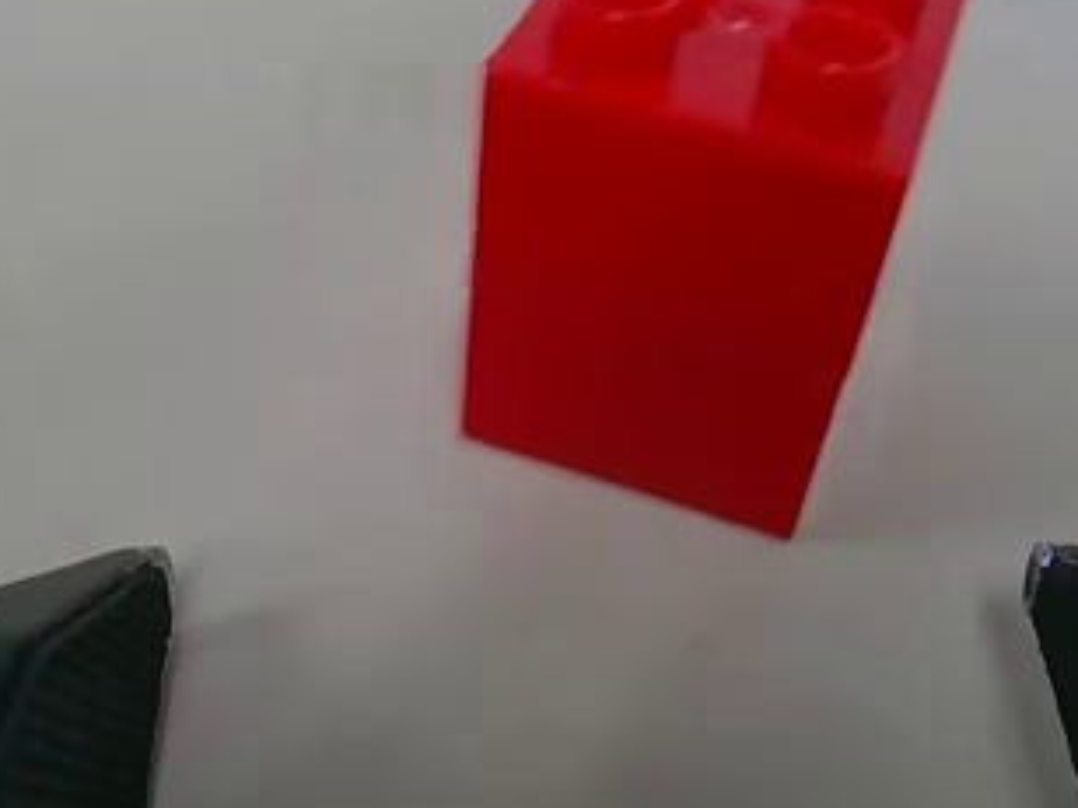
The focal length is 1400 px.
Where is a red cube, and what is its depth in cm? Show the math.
Pixel: (712, 89)
Edges: (483, 115), (887, 245)
Size in the image = √((887 − 483)² + (245 − 115)²) = 424 px
Actual size ≈ 3.0 cm
Depth = focal length × actual size ÷ size in the image = 1400 × 3.0 ÷ 424 = 9.9 cm
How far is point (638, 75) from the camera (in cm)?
9.5
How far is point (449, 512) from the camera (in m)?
0.11
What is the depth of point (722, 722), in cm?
10.1
